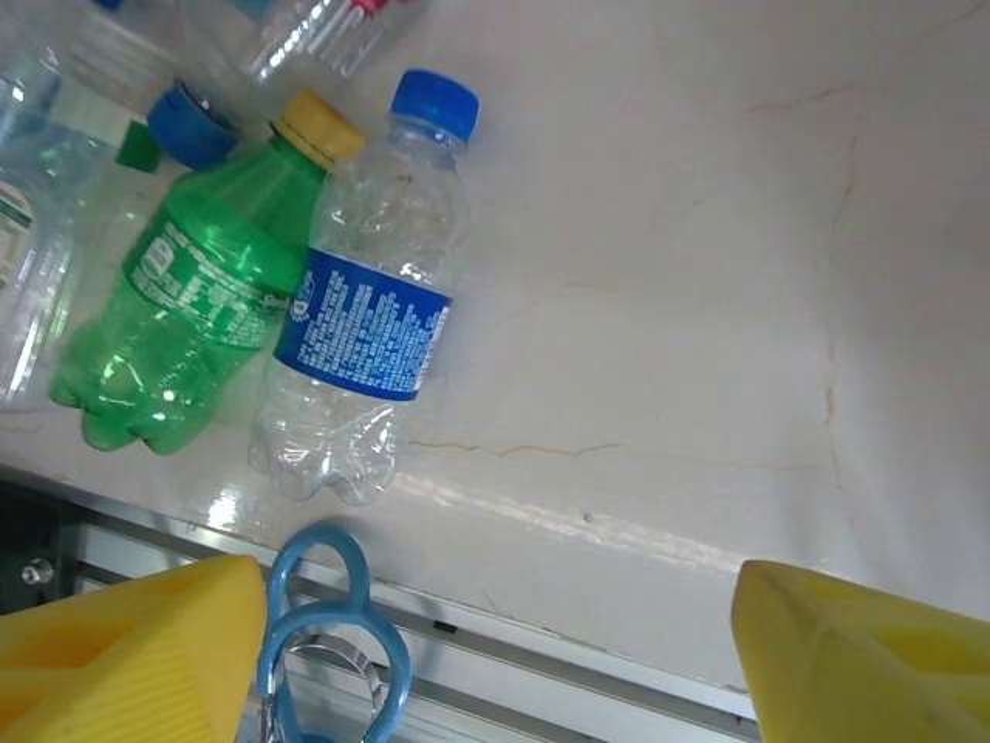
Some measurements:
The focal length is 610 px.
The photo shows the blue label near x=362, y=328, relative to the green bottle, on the right.
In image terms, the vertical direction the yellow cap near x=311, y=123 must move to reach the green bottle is down.
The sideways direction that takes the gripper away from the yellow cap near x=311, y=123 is right.
